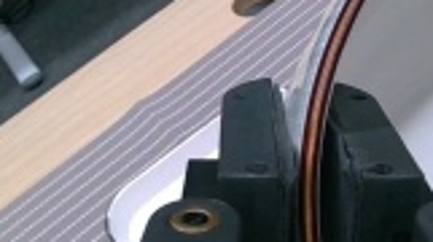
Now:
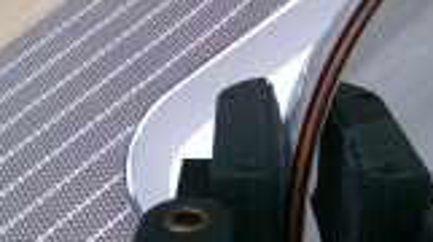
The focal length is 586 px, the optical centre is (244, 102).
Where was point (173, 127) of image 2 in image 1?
[131, 201]
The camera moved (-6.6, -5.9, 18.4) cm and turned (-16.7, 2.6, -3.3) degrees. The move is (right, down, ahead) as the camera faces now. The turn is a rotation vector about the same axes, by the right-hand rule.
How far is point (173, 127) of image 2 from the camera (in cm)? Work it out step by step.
Same point in image 1: (131, 201)
Lens distortion: small
With the camera's turn undone = (131, 201) rotated by (16.7, -2.6, 3.3) degrees = (103, 22)
Shift in y = 22 - 127 = -105 px
Pixels from centre = 22 - 102 = -80 px
Depth = (focal length * move down - pixels from centre * move ahead) / shift = (586 * (-5.9) - (-80) * 18.4) / (-105) = (-3457.4 - (-1472)) / (-105) = -1985.4 / (-105) = 18.9 cm
